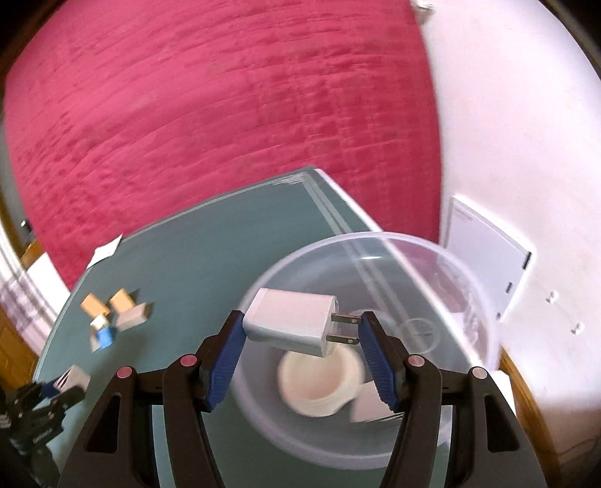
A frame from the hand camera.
Comparing point 135,310 and point 361,116, the smaller distance from the camera belongs to point 135,310.
Comparing point 388,437 and point 359,119, the smaller distance from the camera belongs to point 388,437.
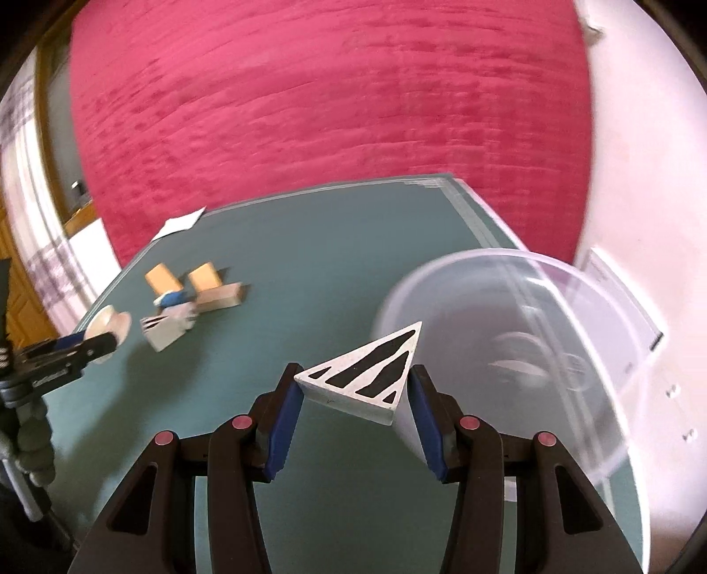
Comparing point 225,232 and point 146,234, the smaller distance from the camera belongs to point 225,232.
Comparing point 452,184 and point 314,498, the smaller distance from the camera belongs to point 314,498.
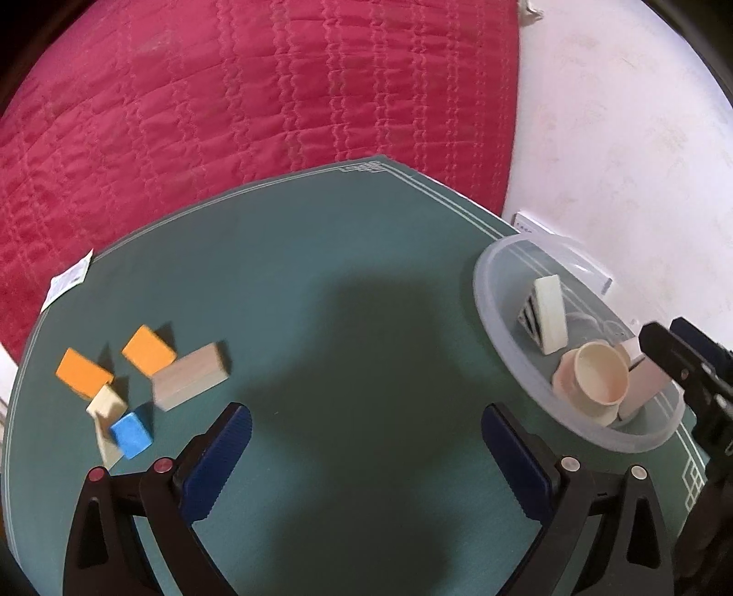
Comparing point 298,433 and point 430,125, the smaller distance from the camera belongs to point 298,433.
Comparing point 597,350 and point 232,130, the smaller distance from the camera belongs to point 597,350.
